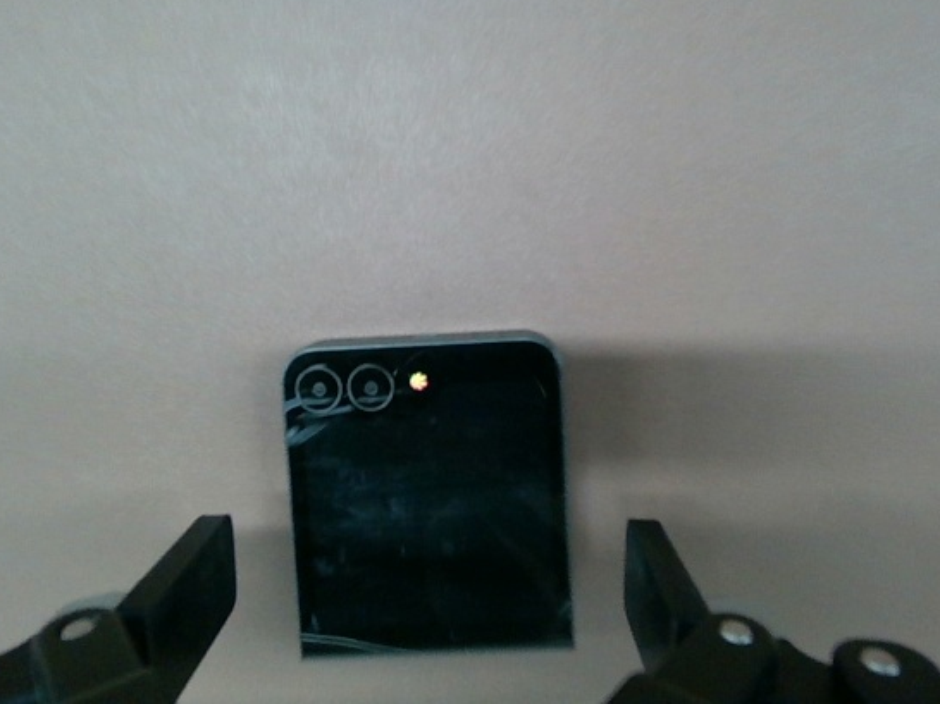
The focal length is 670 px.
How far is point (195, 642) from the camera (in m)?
0.129
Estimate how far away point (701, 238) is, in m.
0.180
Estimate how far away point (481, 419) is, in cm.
17.3
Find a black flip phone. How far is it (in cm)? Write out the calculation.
Pixel: (424, 441)
Edges: (420, 338), (434, 647)
Apparent size = √((434 - 420)² + (647 - 338)²) = 309 px
True size ≈ 8.2 cm
Depth = focal length · true size / apparent size = 670 · 8.2 / 309 = 17.8 cm
